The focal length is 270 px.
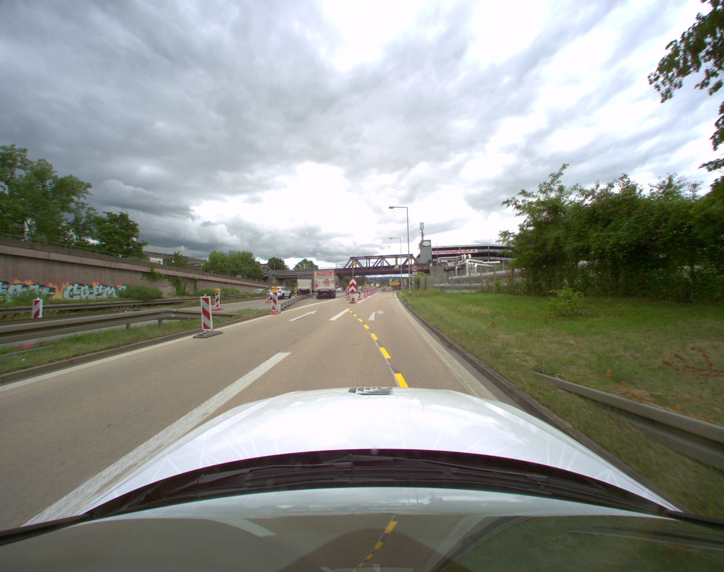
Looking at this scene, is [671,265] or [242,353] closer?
[242,353]

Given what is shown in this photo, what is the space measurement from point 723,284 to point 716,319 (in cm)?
280

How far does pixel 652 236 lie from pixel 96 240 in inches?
2152

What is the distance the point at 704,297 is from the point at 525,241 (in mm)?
8483

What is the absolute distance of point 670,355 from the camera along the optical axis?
4.54 meters

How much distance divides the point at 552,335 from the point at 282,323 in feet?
30.2

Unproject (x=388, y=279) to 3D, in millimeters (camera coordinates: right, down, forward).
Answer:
(6039, -1293, 74654)

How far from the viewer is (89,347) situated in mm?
6096

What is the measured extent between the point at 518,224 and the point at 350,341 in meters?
12.0

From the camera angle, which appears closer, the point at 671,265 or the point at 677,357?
the point at 677,357

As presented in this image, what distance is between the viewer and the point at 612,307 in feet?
29.6

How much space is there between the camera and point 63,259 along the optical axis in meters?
24.5

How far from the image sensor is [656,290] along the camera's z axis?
31.5ft

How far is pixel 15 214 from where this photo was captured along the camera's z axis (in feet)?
108

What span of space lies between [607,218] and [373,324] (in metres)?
9.72

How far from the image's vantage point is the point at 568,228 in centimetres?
1326

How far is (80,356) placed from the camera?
5.67 m

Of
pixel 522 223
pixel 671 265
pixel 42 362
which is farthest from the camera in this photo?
pixel 522 223

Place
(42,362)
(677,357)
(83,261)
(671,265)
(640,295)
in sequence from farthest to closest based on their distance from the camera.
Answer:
(83,261)
(640,295)
(671,265)
(42,362)
(677,357)

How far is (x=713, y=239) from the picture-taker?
7.93 metres

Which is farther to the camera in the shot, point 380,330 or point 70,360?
point 380,330

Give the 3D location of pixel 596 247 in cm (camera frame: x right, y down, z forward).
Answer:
(867, -137, 1022)

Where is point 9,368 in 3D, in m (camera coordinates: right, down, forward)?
(-6.25, 1.45, 4.73)
